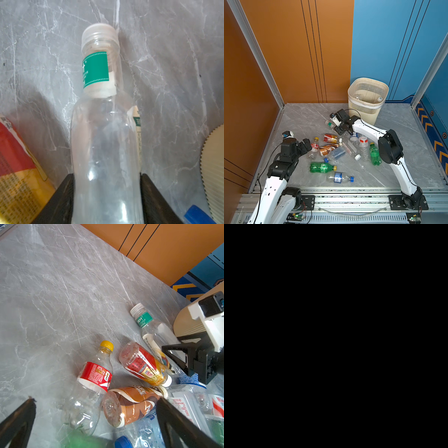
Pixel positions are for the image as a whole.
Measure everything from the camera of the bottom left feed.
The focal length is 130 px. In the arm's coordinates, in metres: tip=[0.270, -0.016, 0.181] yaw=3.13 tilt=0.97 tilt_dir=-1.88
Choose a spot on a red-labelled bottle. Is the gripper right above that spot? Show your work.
Red-labelled bottle: pixel (94, 375)
Where the gripper would land: (59, 401)
Error right in the picture ≈ 0.046 m
Error up in the picture ≈ 0.039 m
Picture right, in the arm's axes = (cos(yaw), sin(yaw)) = (cos(3.13), sin(3.13)) = (-1.000, 0.012)
Picture up, in the arm's axes = (-sin(yaw), cos(yaw)) = (-0.012, -1.000)
Move = error right × picture right + error up × picture up = 0.046 × (-1.000, 0.012) + 0.039 × (-0.012, -1.000) = (-0.046, -0.038) m
Goal = tip + move = (0.270, -0.016) + (-0.046, -0.038) = (0.224, -0.054) m
Length of the move = √((-0.046)² + (-0.038)²) = 0.060 m
Lined up (within 0.02 m)? 0.060 ≥ 0.02, so no
